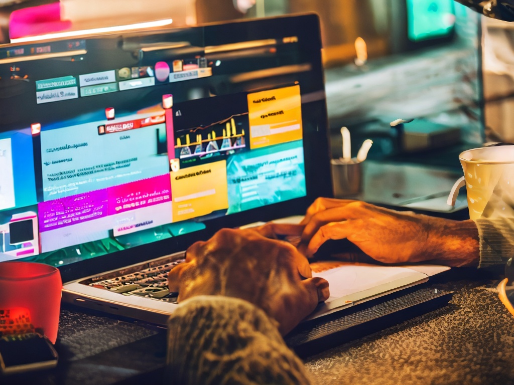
pixel (x=62, y=328) depth: 0.970 m
measured distance the laptop keyboard located at (x=140, y=280) to pixel (x=301, y=112): 0.327 m
pixel (x=301, y=112) range from camera: 1.193 m
depth to the laptop keyboard located at (x=140, y=280): 1.042 m
pixel (x=458, y=230) observed depth: 1.120 m
